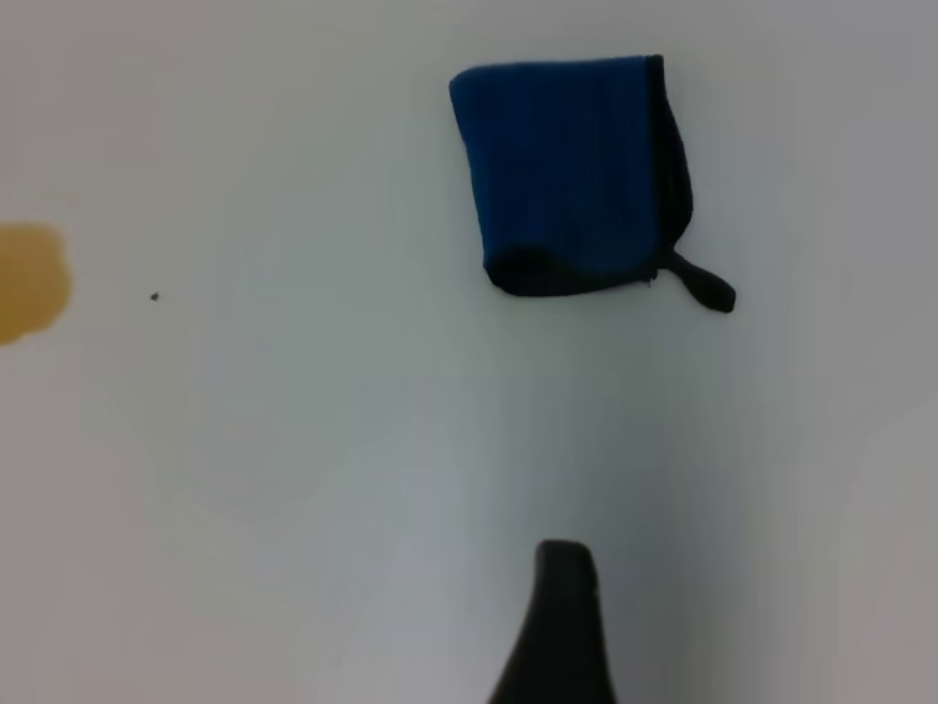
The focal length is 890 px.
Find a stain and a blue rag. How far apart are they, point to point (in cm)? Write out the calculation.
Stain: pixel (34, 270), depth ≈ 46.5 cm
Blue rag: pixel (578, 165), depth ≈ 45.5 cm
Offset in the image plane ≈ 28.5 cm
Depth offset = 46.5 - 45.5 = 1.0 cm
Distance = √(offset in the image plane² + depth offset²) = √(28.5² + 1.0²) = 28.5 cm
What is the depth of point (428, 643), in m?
0.424
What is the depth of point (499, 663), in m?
0.422
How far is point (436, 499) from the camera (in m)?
0.437
